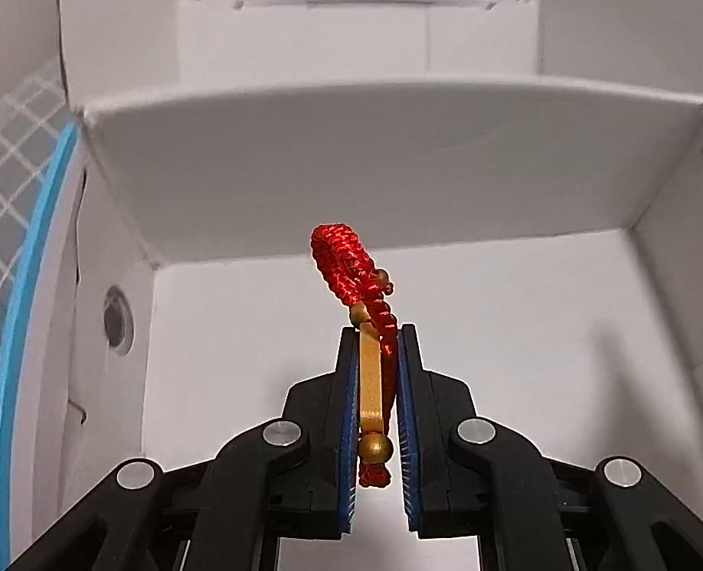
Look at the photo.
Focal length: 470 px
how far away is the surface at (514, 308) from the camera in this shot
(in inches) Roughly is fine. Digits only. 10
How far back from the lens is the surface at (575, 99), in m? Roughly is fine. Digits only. 0.20
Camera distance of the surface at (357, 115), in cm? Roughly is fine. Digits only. 20
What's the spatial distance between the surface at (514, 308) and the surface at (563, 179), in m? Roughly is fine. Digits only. 0.08
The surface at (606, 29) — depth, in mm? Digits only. 286
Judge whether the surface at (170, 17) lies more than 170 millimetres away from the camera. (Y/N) Y
